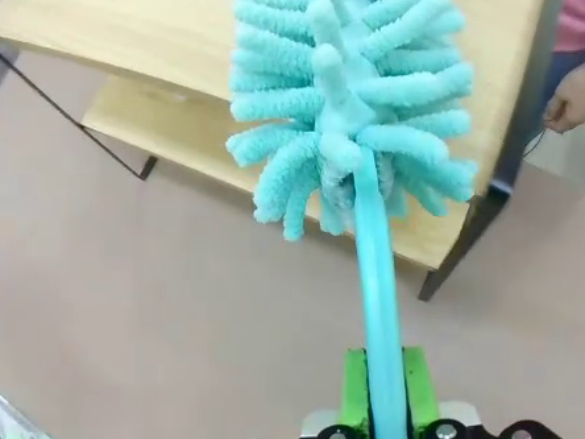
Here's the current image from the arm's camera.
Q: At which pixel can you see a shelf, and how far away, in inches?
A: (190, 13), 10.2 inches
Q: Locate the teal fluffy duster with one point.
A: (340, 67)
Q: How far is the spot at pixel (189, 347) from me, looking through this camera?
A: 20.9 inches
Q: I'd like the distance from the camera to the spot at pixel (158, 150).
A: 16.0 inches
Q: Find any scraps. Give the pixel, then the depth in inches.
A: Not in the image
